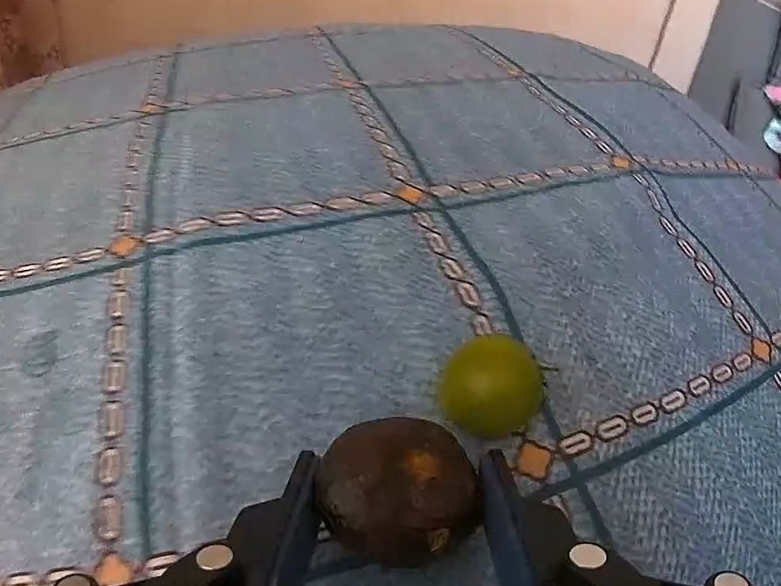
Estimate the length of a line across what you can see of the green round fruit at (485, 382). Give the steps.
Real span ≈ 3.1 cm
Endpoints: (447, 357), (536, 415)
Apparent span = √((536 − 447)² + (415 − 357)²) = 106 px
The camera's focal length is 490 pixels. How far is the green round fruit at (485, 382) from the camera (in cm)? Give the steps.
Depth = focal length × real span / apparent span = 490 × 3.1 / 106 = 14.3 cm
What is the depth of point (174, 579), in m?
0.069
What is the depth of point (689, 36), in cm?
107.3
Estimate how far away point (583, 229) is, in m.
0.207
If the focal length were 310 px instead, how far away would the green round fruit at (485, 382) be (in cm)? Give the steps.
Depth = focal length × real span / apparent span = 310 × 3.1 / 106 = 9.1 cm
